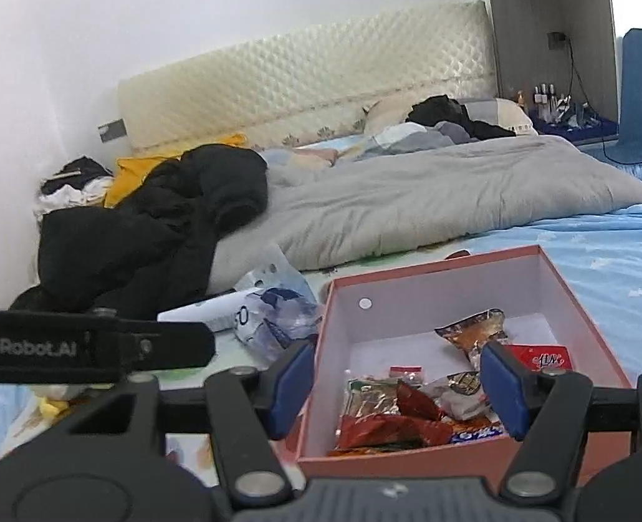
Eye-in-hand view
The distance from the surface at [181, 253] to the surface at [359, 35] is 1445 millimeters.
As for the surface at [438, 191] and the surface at [362, 373], the farther away is the surface at [438, 191].
The image puts the surface at [181, 253] at a depth of 953 millimeters.
